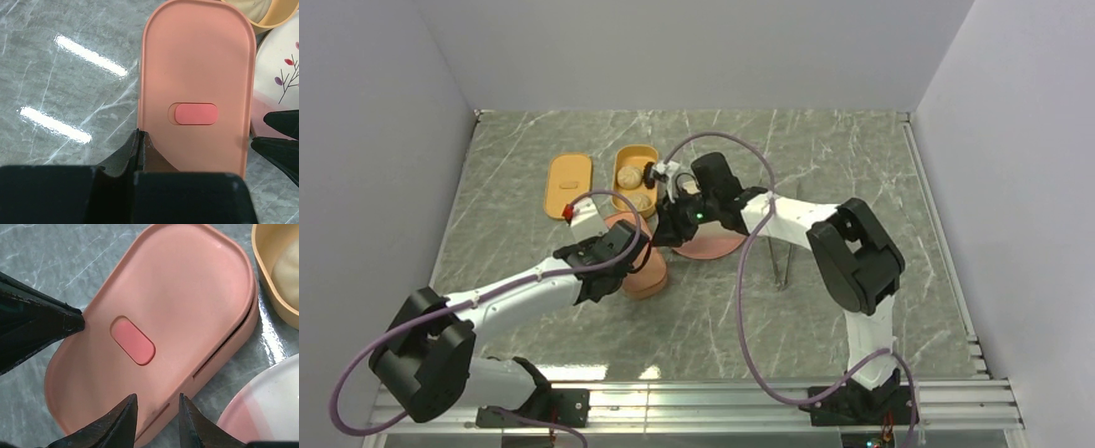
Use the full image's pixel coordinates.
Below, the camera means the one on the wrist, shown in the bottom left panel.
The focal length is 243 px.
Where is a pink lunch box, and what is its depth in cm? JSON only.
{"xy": [167, 328], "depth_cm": 17.1}
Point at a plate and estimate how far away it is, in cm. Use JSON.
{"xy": [296, 402], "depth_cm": 17.0}
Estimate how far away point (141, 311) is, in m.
0.18
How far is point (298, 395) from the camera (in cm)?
17.0
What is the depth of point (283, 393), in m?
0.17
